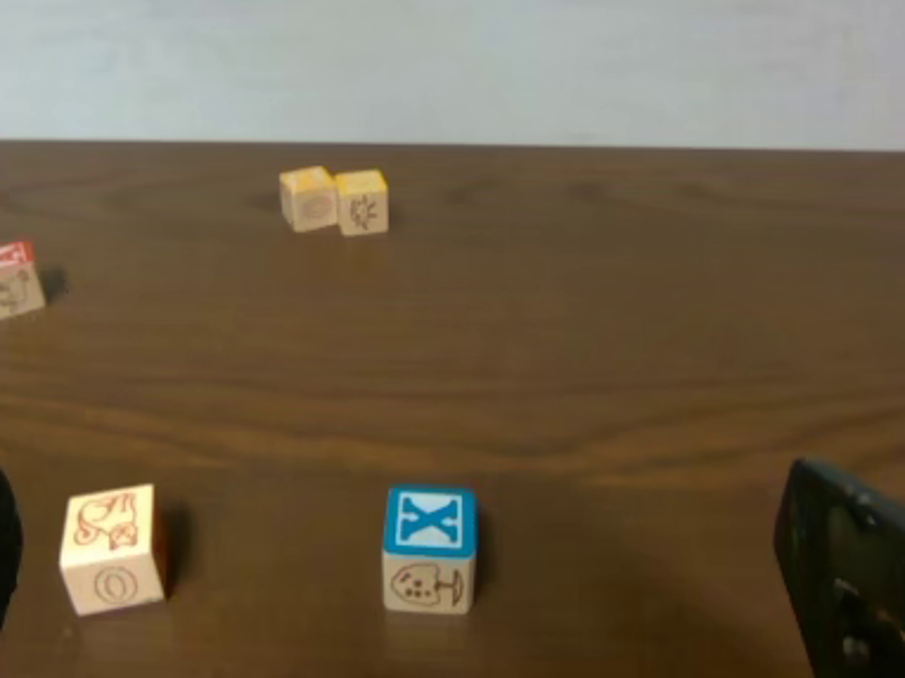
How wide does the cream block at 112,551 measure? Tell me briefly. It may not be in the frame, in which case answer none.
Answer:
To grasp the cream block at 112,551, the gripper must open about 0.031 metres.
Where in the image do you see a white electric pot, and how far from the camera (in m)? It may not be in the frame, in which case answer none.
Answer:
none
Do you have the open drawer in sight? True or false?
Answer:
false
